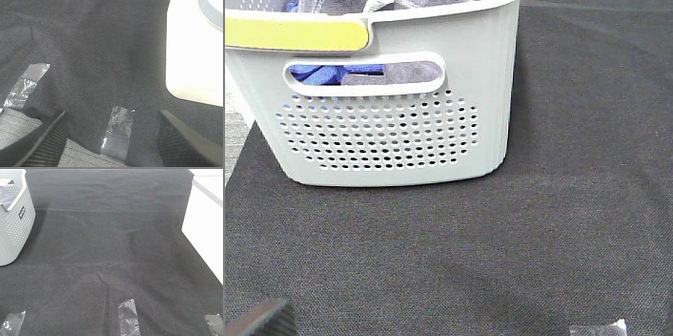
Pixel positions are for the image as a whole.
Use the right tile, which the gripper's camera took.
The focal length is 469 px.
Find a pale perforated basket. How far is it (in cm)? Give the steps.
Location: (388, 133)
Edges: (239, 93), (511, 93)
Apparent size = 511 - 239 = 272 px
Real size ≈ 22.2 cm
Distance from the camera = focal length × real size / apparent size = 469 × 22.2 / 272 = 38.3 cm
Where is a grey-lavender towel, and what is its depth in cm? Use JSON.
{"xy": [403, 72], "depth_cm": 36.6}
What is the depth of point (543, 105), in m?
0.542
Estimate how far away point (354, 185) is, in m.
0.465
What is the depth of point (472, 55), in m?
0.360
